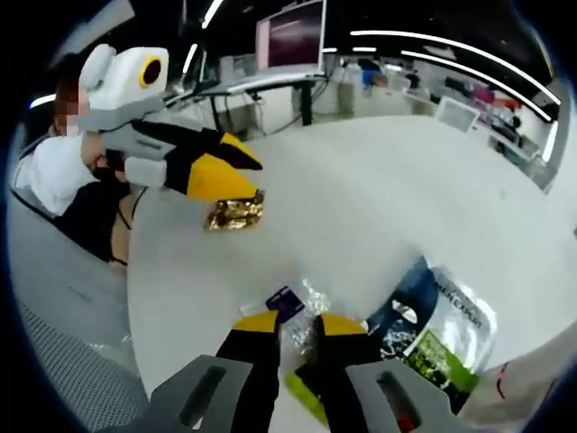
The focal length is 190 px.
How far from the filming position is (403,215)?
0.618 ft

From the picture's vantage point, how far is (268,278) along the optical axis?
0.473 feet

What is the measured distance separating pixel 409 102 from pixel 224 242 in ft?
8.696

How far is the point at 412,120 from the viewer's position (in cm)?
54.8

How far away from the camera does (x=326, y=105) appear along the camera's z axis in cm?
288.8

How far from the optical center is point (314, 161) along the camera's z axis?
0.914ft

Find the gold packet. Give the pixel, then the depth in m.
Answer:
(233, 212), 0.201 m

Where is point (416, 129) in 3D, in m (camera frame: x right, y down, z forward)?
(0.354, -0.294, 0.453)

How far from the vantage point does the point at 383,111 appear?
2.033m

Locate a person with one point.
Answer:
(54, 177)

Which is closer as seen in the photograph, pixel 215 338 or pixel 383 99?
pixel 215 338

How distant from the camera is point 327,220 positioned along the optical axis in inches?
7.35

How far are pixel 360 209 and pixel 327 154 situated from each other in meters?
0.141

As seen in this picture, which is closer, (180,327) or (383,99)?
(180,327)

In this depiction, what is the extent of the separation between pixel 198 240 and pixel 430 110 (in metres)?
2.769

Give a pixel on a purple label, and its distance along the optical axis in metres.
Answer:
(288, 302), 0.128 metres

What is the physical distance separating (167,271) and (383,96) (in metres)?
2.732

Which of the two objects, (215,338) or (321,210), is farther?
(321,210)

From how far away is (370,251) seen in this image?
0.517 feet

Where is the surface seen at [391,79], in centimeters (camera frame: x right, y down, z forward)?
(133.2, -212.5, 194.3)
